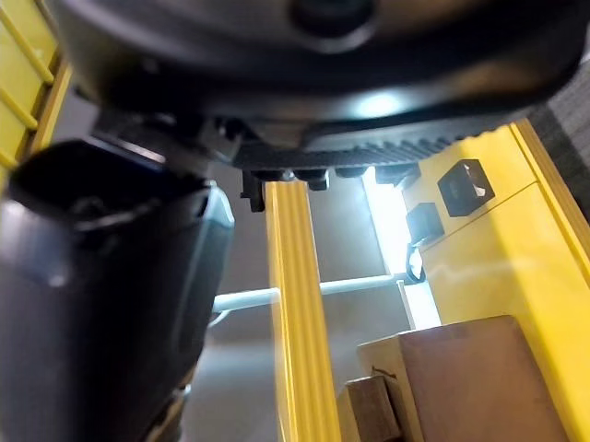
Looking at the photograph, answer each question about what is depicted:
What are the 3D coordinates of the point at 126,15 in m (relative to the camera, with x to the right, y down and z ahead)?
(-0.026, -0.031, 0.040)

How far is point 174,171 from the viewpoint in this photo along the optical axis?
0.174ft

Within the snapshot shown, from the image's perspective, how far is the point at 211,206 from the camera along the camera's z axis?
63mm

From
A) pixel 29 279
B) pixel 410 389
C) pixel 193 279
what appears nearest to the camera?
pixel 29 279

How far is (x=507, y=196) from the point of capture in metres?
0.635

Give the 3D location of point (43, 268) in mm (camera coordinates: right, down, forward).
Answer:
(-39, 6, 41)

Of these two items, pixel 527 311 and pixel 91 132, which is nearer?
pixel 91 132

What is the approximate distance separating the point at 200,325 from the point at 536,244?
72.0 cm

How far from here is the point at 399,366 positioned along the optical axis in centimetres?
54.5

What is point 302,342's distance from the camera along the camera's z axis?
1.053ft

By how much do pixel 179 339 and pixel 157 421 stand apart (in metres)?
0.020

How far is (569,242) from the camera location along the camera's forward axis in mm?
514

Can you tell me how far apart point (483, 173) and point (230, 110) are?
2.568ft

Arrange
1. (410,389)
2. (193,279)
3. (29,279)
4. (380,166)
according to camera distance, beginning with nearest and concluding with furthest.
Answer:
(29,279) < (193,279) < (380,166) < (410,389)

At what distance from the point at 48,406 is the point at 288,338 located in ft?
0.971

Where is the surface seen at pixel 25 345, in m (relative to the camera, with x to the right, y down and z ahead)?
(-0.043, 0.019, 0.042)

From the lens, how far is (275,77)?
0.149 ft

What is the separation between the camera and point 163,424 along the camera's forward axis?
6.7 centimetres

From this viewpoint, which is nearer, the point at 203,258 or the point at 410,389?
the point at 203,258

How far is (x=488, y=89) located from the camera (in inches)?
1.84

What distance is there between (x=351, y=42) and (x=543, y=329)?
75.5 cm

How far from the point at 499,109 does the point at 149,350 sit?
8.0 cm
